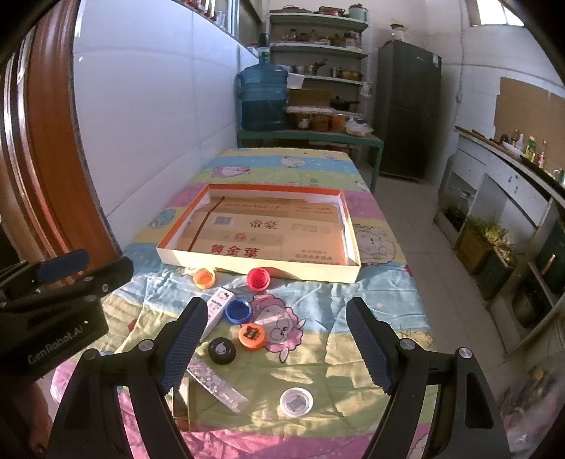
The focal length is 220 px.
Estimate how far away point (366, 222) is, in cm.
40.9
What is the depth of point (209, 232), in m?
0.368
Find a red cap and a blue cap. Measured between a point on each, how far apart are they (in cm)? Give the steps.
Red cap: at (258, 279), depth ≈ 28.6 cm
Blue cap: at (238, 311), depth ≈ 25.3 cm
Offset across the image ≈ 4.1 cm
Depth offset = 28.6 − 25.3 = 3.3 cm
Distance = √(offset across the image² + depth offset²) = √(4.1² + 3.3²) = 5.3 cm
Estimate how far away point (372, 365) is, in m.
0.074
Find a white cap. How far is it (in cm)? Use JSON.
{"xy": [296, 401], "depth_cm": 16.9}
